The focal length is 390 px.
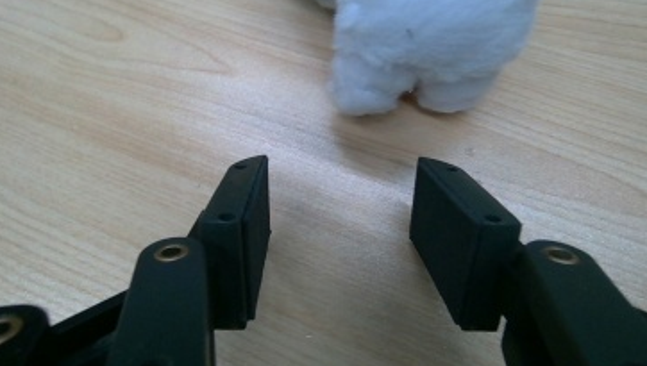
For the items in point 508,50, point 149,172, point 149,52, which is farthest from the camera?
point 149,52

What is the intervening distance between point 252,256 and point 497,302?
4.6cm

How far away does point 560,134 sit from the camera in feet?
0.395

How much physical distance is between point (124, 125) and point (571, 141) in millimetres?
143

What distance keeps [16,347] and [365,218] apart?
8.2 centimetres

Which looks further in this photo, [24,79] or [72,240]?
[24,79]

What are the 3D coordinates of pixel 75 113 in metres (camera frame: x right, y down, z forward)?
(-0.087, -0.024, 0.132)

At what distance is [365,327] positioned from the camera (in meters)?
0.100

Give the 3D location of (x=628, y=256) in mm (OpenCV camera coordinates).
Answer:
(80, 19, 105)

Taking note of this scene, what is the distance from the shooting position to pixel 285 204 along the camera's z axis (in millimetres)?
115

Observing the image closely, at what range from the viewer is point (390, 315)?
101 mm

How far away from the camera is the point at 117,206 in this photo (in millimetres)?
117

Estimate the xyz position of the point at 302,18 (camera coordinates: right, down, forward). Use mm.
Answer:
(-8, -62, 145)

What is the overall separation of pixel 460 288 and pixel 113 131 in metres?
0.117

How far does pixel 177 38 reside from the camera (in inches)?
5.67

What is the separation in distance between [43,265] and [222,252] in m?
0.077

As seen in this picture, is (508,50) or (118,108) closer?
(508,50)

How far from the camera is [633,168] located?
115 millimetres

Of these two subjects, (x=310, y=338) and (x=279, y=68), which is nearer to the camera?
(x=310, y=338)

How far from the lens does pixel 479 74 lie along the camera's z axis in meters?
0.100

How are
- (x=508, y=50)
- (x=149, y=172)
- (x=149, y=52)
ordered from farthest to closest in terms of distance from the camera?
(x=149, y=52), (x=149, y=172), (x=508, y=50)

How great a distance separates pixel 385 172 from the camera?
0.118m
